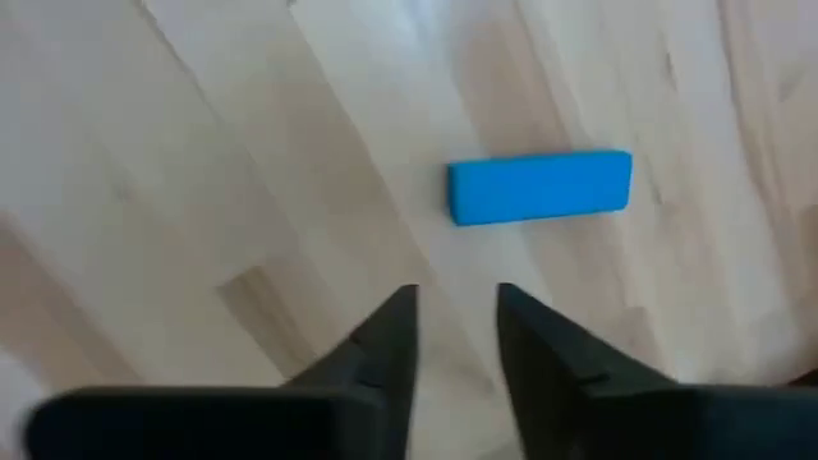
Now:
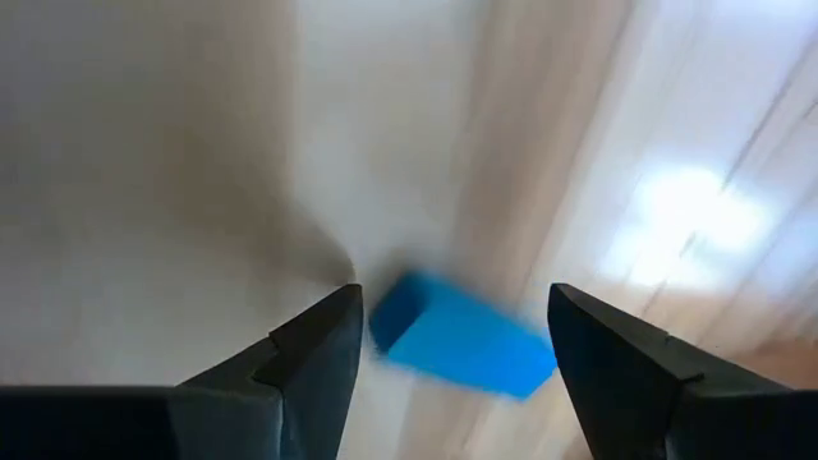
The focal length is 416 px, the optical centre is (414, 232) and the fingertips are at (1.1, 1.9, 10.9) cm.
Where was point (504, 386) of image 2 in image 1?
[593, 204]
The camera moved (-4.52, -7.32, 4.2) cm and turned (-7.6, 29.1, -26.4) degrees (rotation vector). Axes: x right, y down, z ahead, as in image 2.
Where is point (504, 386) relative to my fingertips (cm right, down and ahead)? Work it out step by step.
Match in image 1: (593, 204)
Lens distortion: small
Without the rotation = (593, 204) rotated by (7.6, -29.1, 26.4) degrees = (385, 184)
Shift in y = 184 - 386 = -202 px
Pixels from centre = 184 - 232 = -48 px
Depth = (focal length × move down - pixels from centre × move ahead) / shift = (416 × (-7.32) - (-48) × 4.2) / (-202) = (-3045.12 - (-201.6)) / (-202) = -2843.52 / (-202) = 14.1 cm
Right of the camera = (x - centre x) × depth / focal length = (504 - 414) × 14.1 / 416 = 3.1 cm
Down from the camera = (y - centre y) × depth / focal length = (386 - 232) × 14.1 / 416 = 5.2 cm
Offset = (right, down, depth) - fingertips = (3.1, 5.2, 14.1) - (1.1, 1.9, 10.9) = (2.0, 3.3, 3.2) cm
Between the fingers? no
